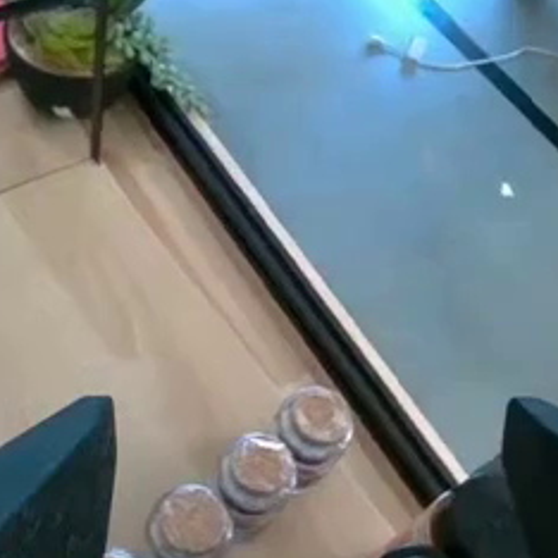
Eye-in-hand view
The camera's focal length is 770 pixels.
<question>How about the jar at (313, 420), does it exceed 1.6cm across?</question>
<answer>Yes.</answer>
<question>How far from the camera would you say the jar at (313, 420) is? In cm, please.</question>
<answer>38.7cm.</answer>
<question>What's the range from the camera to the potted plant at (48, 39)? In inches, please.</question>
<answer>Estimated at 21.8in.</answer>
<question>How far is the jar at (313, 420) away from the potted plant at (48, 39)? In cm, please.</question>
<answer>Just about 34.7cm.</answer>
